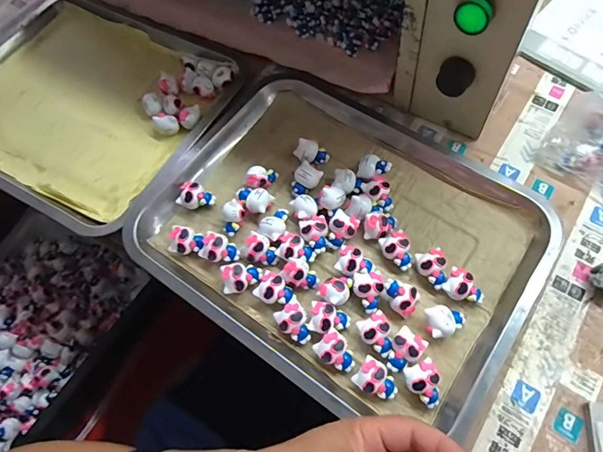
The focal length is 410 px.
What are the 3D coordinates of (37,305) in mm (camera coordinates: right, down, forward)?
(-374, 113, 628)

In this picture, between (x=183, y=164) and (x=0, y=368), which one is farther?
(x=0, y=368)

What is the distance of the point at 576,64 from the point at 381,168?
271 mm

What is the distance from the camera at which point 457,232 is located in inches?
14.96

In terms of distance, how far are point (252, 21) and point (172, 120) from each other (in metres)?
0.170

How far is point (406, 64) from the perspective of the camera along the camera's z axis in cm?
39.5

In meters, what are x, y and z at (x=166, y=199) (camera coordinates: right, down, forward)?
(-0.133, -0.026, 0.428)

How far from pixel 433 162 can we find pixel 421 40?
119mm

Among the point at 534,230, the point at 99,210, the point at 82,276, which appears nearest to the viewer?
the point at 534,230

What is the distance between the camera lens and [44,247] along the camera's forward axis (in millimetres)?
712

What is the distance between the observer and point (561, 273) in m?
0.355

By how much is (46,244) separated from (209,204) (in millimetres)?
439

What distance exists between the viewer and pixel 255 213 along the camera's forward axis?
1.353ft

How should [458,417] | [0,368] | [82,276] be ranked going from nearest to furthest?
[458,417] → [0,368] → [82,276]

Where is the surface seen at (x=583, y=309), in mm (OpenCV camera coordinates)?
(248, 73, 339)

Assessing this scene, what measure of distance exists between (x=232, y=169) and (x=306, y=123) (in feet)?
0.315

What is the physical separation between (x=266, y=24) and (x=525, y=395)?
0.492 meters

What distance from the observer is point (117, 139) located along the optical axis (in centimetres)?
48.0

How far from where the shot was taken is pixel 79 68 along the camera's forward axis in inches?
21.62

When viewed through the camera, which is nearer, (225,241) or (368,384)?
(368,384)

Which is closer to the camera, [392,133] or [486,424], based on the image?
[486,424]

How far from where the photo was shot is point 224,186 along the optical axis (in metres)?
0.433

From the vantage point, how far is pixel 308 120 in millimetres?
457
